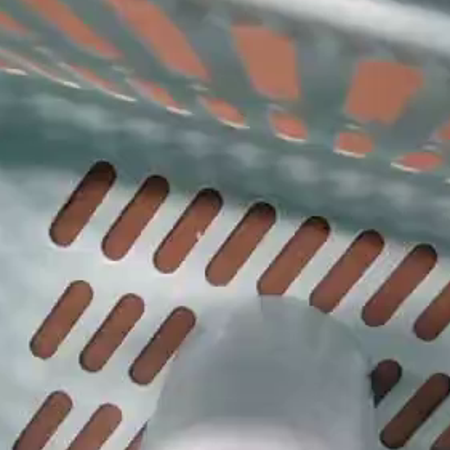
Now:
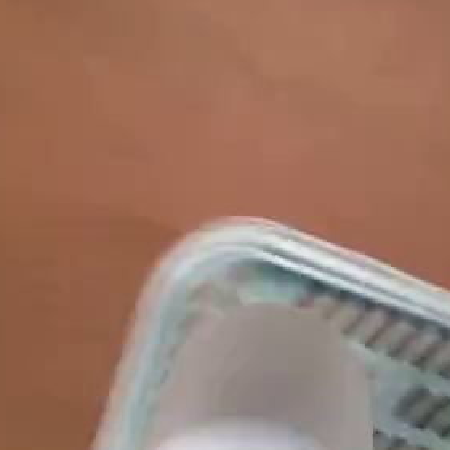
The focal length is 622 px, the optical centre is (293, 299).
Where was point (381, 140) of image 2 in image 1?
out of view
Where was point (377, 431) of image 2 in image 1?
out of view
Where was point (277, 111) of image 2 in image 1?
out of view
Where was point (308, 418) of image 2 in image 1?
moved
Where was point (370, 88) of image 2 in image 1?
out of view
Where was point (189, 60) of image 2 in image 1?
out of view
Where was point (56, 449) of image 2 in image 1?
out of view
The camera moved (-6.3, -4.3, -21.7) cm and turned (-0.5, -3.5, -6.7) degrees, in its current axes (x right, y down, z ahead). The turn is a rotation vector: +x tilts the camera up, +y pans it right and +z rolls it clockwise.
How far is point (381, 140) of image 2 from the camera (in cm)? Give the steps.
In image 1: out of view, so can't triangulate
Estimated depth ≈ 40.7 cm
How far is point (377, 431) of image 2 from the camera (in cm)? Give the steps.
In image 1: out of view, so can't triangulate
Estimated depth ≈ 44.0 cm
